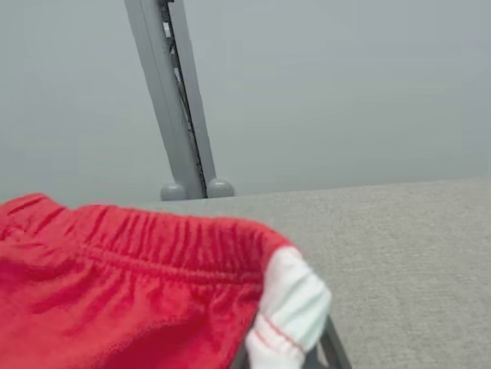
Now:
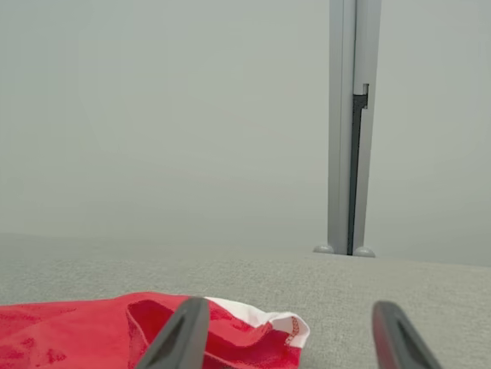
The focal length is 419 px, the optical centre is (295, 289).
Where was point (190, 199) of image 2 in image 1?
out of view
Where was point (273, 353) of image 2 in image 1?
moved
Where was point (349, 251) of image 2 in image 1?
[203, 186]
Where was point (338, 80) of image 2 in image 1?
out of view
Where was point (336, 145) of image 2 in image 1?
[148, 56]
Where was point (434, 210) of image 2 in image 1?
[285, 122]
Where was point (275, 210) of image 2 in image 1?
[99, 150]
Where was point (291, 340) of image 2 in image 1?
moved
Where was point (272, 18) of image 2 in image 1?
out of view
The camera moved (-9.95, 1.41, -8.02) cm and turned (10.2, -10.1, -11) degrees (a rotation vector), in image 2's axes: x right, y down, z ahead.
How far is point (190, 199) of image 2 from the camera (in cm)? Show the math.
Same point in image 1: out of view, so can't triangulate
Depth ≈ 75.1 cm
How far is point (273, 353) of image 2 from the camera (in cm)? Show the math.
Same point in image 1: it moved, so can't triangulate
Depth ≈ 24.0 cm
